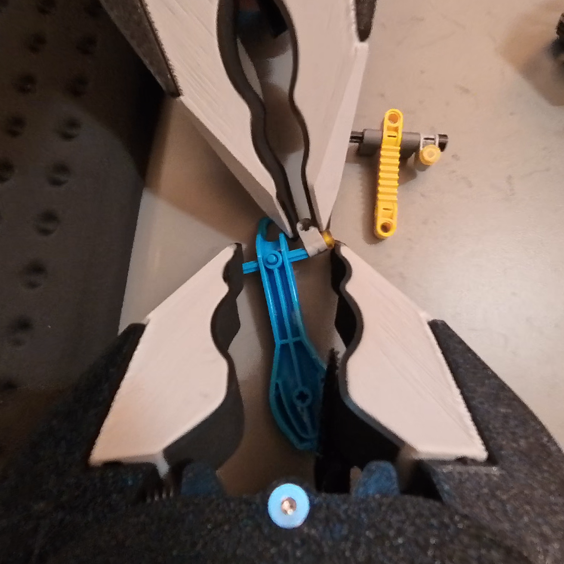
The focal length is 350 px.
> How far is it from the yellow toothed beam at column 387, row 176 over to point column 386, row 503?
roughly 13.0 cm
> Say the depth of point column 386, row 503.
Looks like 5.1 cm.
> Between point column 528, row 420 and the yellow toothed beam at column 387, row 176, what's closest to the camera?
Point column 528, row 420 is closer to the camera.
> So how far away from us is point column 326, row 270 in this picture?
15.2 cm or so.
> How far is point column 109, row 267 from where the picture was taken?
Roughly 14.5 cm from the viewpoint.
